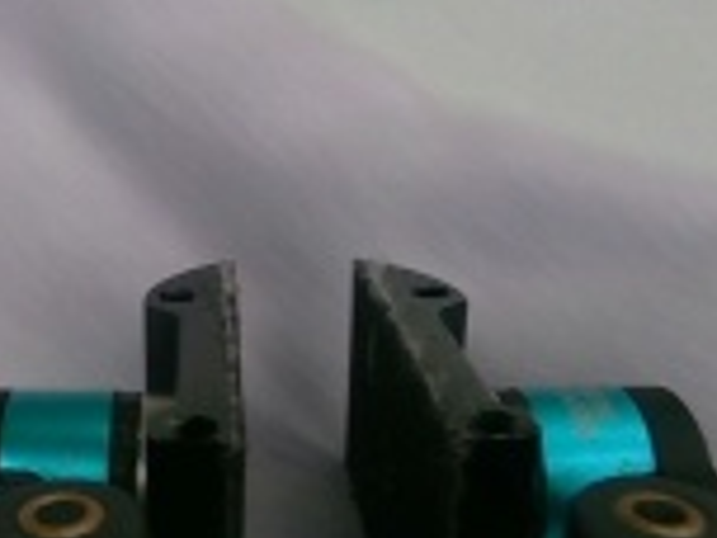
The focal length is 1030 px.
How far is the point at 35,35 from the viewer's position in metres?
0.168

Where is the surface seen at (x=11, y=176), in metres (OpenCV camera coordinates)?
(-0.054, -0.014, 0.153)

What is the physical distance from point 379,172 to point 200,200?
2.9cm

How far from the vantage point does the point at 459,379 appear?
8.8 cm

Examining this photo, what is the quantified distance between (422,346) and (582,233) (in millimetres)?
80

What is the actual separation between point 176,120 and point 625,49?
0.079 m

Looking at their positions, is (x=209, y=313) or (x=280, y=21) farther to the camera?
(x=280, y=21)

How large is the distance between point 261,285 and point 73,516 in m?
0.083

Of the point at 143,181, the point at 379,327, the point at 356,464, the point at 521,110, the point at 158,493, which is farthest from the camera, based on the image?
the point at 521,110

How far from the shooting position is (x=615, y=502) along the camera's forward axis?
0.075 metres

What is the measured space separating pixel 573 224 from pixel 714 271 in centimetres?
2.2

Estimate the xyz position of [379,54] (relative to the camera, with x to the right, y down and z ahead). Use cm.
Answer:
(0.3, -3.6, 17.8)

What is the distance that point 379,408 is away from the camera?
10.2 centimetres

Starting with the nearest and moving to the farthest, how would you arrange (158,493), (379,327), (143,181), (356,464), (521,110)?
(158,493) < (379,327) < (356,464) < (143,181) < (521,110)

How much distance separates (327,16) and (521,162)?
0.138 ft

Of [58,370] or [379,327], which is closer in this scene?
[379,327]

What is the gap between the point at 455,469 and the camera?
3.14 inches

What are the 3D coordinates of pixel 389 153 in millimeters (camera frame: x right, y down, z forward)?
(4, -18, 168)

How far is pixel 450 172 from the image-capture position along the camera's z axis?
168 mm

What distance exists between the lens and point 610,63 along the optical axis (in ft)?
0.610

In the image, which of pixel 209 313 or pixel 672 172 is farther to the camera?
pixel 672 172

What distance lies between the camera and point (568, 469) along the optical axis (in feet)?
0.268

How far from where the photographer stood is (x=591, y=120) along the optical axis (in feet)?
0.586
